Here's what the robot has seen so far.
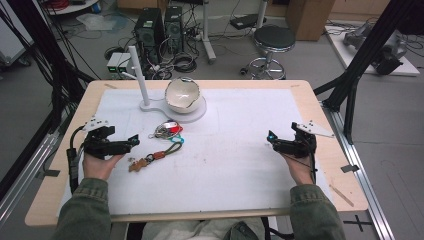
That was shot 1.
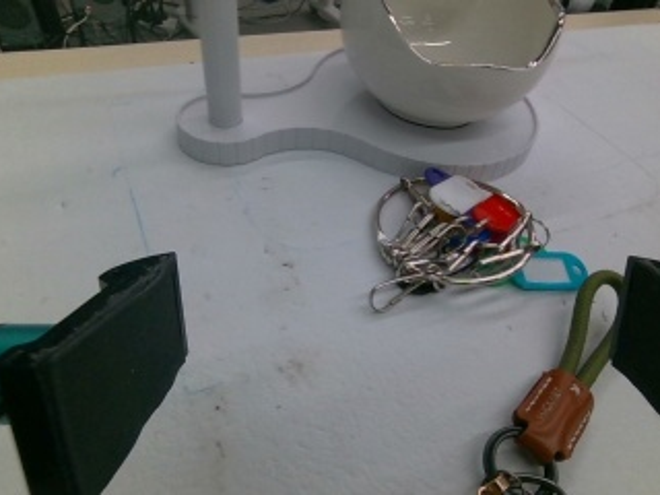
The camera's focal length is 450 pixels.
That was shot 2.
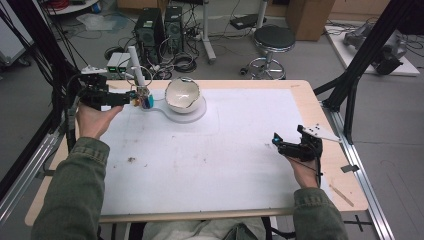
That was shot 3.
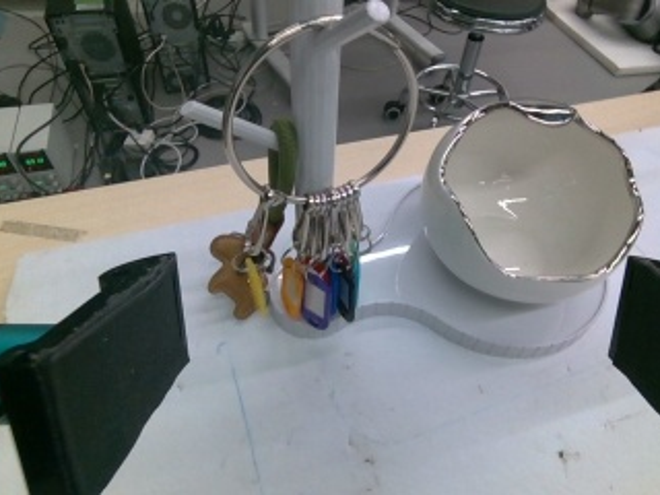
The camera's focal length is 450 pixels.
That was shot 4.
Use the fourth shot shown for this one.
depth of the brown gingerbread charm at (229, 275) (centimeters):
29.9
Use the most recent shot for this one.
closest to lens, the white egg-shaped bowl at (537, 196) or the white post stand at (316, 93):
white post stand
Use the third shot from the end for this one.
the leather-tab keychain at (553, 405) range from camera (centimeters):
17.2
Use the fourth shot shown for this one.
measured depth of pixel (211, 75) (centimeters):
165.7
